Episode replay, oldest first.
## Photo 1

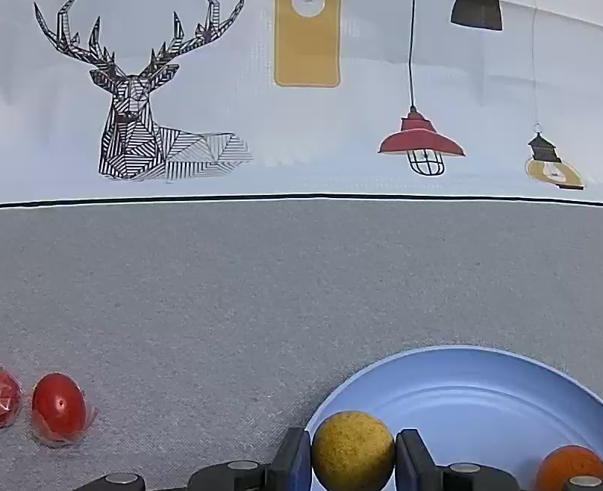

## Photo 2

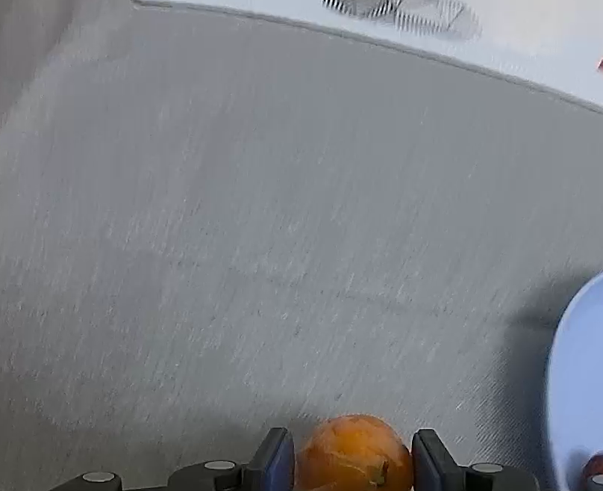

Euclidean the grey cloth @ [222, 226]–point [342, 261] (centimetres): 5.7
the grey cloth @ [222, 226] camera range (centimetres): 25.3
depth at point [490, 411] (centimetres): 21.8
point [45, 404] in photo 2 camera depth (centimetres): 18.9
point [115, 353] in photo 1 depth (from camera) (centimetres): 29.8
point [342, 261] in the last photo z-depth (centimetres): 25.3
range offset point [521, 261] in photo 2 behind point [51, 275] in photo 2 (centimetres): 5.0
